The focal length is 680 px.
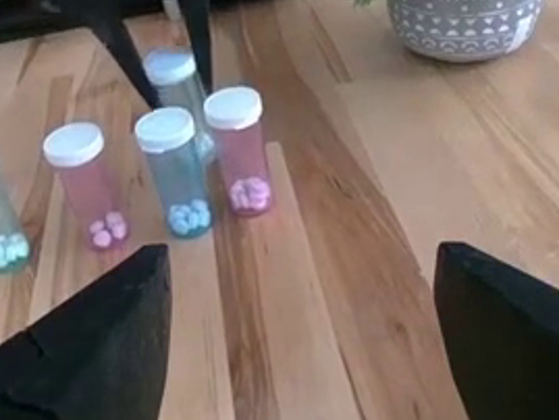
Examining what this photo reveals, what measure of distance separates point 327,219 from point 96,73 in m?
0.24

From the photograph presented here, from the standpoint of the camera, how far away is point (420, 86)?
40.9 cm

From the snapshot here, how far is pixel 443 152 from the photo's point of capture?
1.169 feet

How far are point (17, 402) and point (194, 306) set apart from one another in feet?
0.78

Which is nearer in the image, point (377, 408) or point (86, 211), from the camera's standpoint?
point (377, 408)

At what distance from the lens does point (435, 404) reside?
0.814 feet

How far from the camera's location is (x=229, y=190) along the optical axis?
329 mm

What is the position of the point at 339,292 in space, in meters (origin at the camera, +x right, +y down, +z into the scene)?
(0.025, 0.034, 0.293)

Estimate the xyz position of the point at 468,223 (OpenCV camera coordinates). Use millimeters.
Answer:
(86, 6, 315)

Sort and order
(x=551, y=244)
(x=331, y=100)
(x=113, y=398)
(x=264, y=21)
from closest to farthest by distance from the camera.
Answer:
(x=113, y=398) → (x=551, y=244) → (x=331, y=100) → (x=264, y=21)

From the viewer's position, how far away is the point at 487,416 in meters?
0.09

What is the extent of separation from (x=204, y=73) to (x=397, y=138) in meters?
0.11

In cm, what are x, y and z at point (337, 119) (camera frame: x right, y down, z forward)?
(3.3, -5.3, 39.3)

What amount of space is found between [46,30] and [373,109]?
0.30m

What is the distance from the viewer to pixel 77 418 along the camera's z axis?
0.06 m

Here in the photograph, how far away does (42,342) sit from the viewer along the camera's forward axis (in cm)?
7.2

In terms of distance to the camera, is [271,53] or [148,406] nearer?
[148,406]

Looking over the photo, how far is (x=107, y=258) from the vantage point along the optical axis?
0.33 m

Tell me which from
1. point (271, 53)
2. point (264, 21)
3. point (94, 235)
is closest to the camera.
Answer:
point (94, 235)

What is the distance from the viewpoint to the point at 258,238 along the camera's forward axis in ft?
1.07

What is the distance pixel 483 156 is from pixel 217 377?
0.584ft

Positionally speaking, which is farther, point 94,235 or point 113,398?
point 94,235

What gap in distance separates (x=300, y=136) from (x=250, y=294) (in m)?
0.12
